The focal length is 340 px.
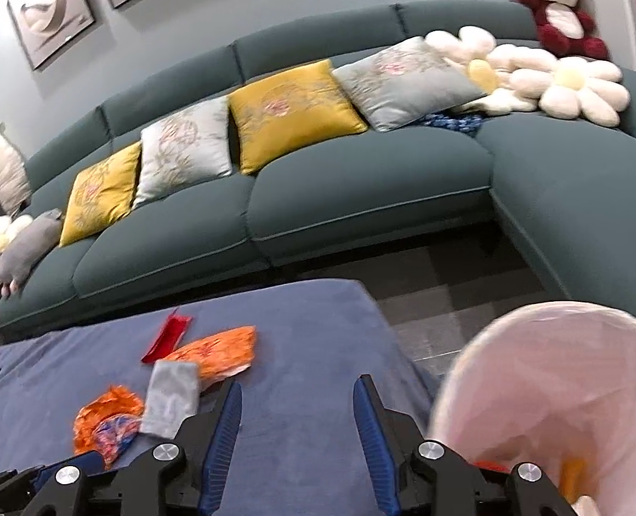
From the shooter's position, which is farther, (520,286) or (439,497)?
(520,286)

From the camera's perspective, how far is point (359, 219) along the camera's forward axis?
34.72 inches

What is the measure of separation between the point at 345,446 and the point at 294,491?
0.201ft

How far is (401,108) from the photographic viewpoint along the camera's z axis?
987 mm

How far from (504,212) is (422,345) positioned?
15.97 inches

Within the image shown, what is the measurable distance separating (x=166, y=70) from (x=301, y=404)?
1.55 meters

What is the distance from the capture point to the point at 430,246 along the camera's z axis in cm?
115.8

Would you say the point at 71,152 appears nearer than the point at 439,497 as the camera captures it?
No

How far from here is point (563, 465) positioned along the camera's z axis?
0.25 meters

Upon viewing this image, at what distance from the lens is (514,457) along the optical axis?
305 mm

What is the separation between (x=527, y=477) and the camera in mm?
60

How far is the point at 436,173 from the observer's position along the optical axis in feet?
2.73

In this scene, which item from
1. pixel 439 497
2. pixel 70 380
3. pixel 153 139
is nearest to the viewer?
pixel 439 497

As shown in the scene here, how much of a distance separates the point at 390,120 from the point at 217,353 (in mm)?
904

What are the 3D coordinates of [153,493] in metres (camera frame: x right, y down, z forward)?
(-0.037, 0.052, 0.056)

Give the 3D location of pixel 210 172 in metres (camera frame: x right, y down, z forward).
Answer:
(-0.367, -0.306, 1.118)

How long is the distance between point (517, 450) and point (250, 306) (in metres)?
0.40

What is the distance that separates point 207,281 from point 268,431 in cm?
76.0

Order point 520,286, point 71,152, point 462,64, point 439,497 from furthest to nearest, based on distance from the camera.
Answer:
point 71,152 > point 462,64 > point 520,286 > point 439,497

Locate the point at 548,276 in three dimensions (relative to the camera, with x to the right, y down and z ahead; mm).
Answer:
(462, 20, 567)

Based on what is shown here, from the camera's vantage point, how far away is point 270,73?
1.28 metres

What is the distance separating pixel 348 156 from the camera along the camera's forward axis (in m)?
0.94

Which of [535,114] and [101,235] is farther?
[101,235]
